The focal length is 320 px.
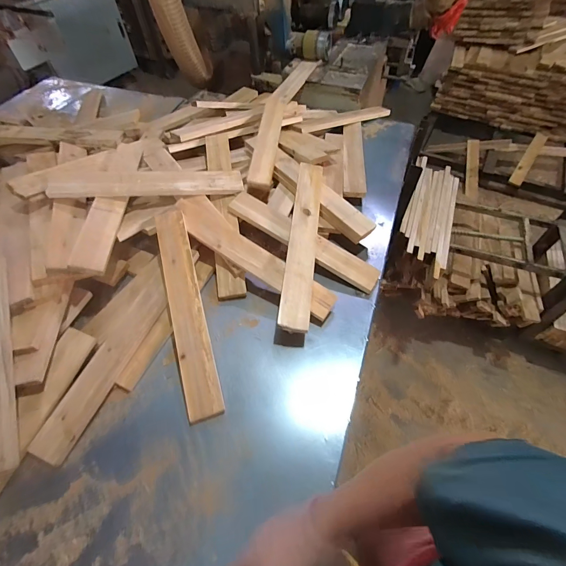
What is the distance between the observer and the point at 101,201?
824mm

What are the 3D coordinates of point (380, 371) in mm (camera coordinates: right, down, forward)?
(451, 402, 1482)

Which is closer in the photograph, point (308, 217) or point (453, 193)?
point (308, 217)

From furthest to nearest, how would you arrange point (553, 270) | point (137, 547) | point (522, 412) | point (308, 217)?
point (522, 412), point (553, 270), point (308, 217), point (137, 547)

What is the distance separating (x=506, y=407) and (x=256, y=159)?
1471 mm

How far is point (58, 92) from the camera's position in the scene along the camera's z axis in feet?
5.30

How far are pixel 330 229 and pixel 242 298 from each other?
0.31 meters

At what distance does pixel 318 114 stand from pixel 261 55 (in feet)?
1.84

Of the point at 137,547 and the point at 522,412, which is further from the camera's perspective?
the point at 522,412

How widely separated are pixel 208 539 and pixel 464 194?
8.074ft

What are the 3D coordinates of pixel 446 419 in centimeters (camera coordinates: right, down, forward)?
(69.8, 57.6, 137.7)

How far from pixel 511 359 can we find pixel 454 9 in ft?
5.52

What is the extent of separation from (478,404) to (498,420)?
8.8 centimetres

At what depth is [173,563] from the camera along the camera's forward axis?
1.792 ft

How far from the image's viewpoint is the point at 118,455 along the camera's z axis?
0.63 meters

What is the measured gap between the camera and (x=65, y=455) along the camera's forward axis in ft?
2.02

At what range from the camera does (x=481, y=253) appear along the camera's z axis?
1243 millimetres

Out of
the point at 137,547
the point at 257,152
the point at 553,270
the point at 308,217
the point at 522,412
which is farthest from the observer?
the point at 522,412

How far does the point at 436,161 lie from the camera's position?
240.8 centimetres

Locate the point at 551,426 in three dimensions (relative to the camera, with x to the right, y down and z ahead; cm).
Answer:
(113.0, 60.0, 135.4)

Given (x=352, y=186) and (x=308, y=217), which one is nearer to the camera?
(x=308, y=217)

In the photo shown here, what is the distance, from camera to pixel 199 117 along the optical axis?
121.6 cm

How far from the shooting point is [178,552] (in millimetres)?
554
